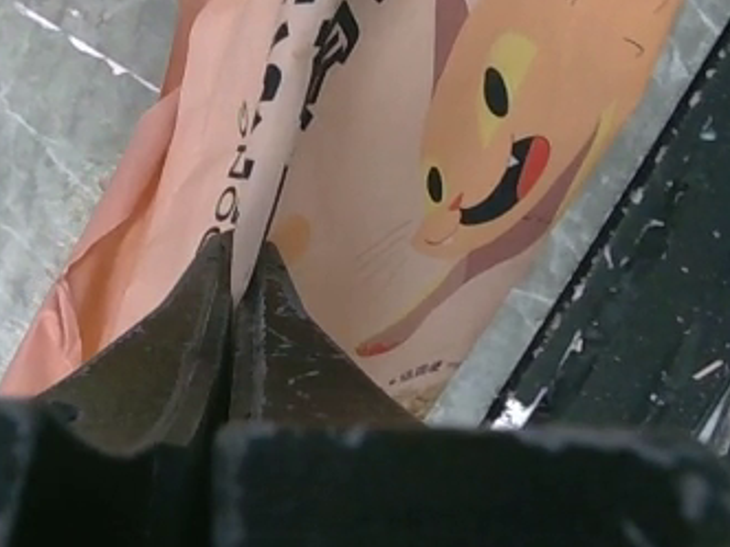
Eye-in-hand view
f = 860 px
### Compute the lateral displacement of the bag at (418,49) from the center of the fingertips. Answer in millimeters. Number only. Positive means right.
32

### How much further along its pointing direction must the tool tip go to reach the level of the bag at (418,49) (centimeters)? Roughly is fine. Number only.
4

